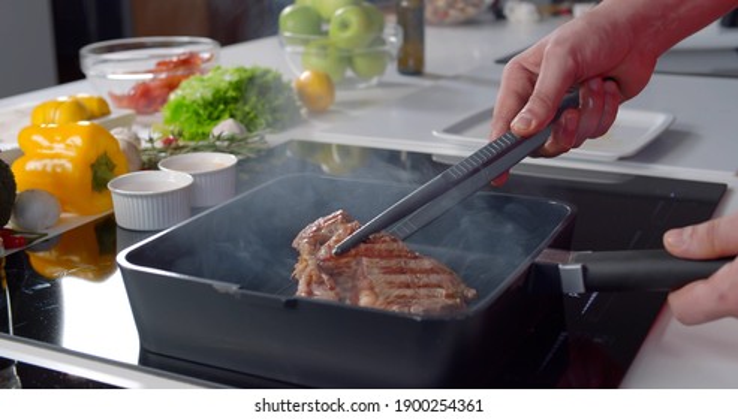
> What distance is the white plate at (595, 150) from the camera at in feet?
about 5.2 ft
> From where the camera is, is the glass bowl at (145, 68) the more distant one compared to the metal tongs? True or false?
true
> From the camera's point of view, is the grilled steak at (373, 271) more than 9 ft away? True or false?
false
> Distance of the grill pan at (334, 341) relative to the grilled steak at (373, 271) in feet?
about 0.3 ft
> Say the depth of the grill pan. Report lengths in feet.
about 3.6 ft
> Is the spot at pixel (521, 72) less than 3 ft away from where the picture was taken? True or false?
false
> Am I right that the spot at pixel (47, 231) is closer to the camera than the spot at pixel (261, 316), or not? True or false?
false
